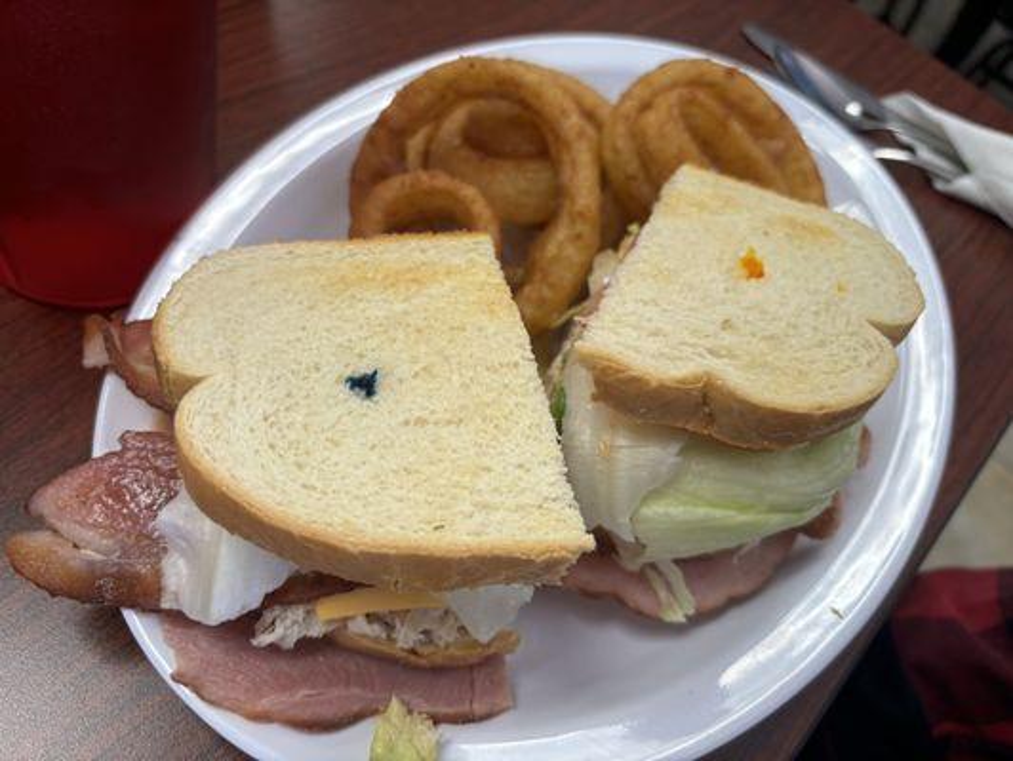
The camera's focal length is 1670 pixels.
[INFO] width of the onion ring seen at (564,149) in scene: 0.08 metres
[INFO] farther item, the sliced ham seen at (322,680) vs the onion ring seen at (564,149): the onion ring
